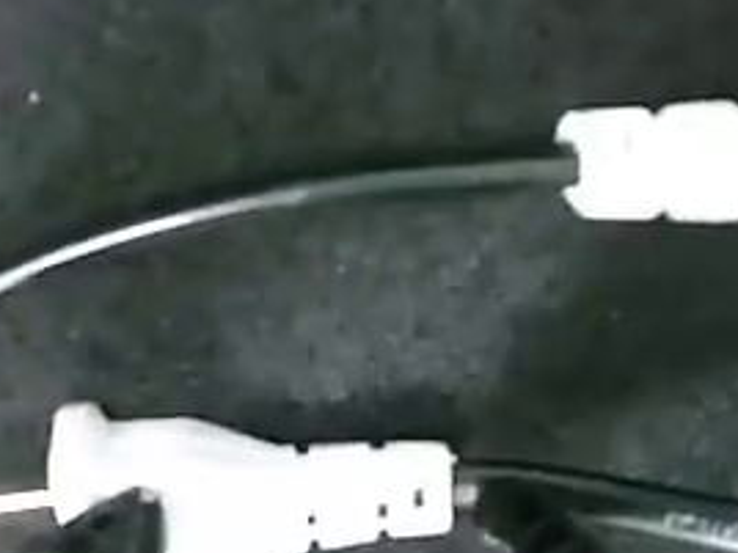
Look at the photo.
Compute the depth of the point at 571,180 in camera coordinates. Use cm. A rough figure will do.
It's roughly 11 centimeters from the lens.
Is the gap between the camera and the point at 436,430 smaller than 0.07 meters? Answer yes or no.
no
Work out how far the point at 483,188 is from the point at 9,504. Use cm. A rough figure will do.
5 centimeters
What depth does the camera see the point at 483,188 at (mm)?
Maybe 108 millimeters.
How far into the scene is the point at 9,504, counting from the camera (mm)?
Somewhere near 118 millimeters.
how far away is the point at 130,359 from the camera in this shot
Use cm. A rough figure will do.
The point at 130,359 sits about 11 centimeters away.
